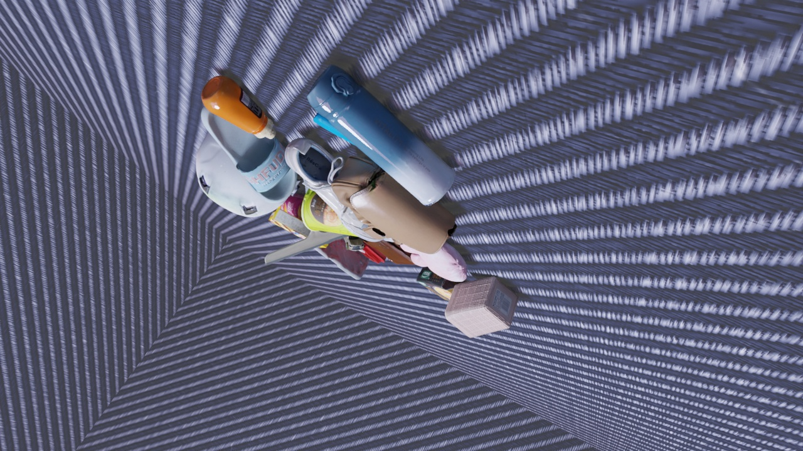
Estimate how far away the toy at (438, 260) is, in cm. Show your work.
Edge pixels: (400, 244), (467, 278)
Physical size parallel to the image plane ≈ 14.7 cm
Apparent size = √((467 - 400)² + (278 - 244)²) = 75 px
Focal length ≈ 580 px
Depth = focal length · physical size / apparent size = 580 · 14.7 / 75 = 113.7 cm
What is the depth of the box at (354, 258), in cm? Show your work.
Edge pixels: (316, 249), (385, 260)
Physical size parallel to the image plane ≈ 17.7 cm
Apparent size = √((385 - 316)² + (260 - 249)²) = 70 px
Depth = focal length · physical size / apparent size = 580 · 17.7 / 70 = 146.7 cm
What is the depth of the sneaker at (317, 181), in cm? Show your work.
Edge pixels: (291, 141), (383, 238)
Physical size parallel to the image plane ≈ 23.6 cm
Apparent size = √((383 - 291)² + (238 - 141)²) = 134 px
Depth = focal length · physical size / apparent size = 580 · 23.6 / 134 = 102.1 cm
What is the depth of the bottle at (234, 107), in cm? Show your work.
Edge pixels: (201, 92), (275, 132)
Physical size parallel to the image plane ≈ 14.8 cm
Apparent size = √((275 - 201)² + (132 - 92)²) = 84 px
Depth = focal length · physical size / apparent size = 580 · 14.8 / 84 = 102.2 cm
